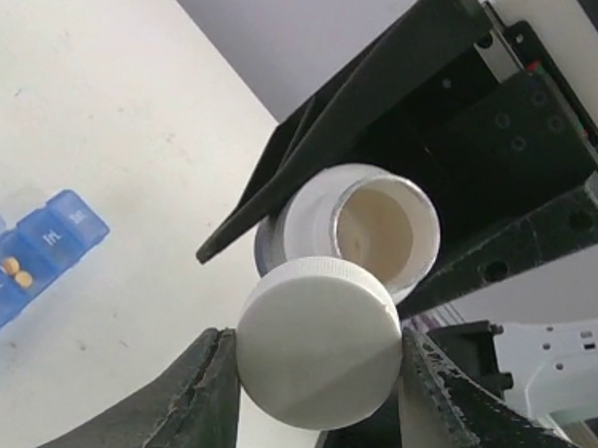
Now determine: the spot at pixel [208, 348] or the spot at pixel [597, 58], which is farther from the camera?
spot at pixel [597, 58]
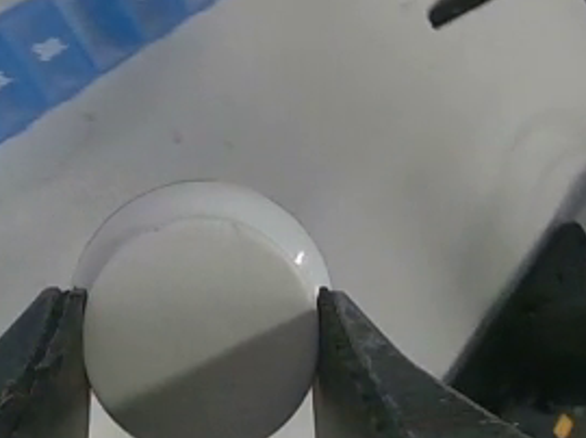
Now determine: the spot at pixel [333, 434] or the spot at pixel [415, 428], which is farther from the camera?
spot at pixel [333, 434]
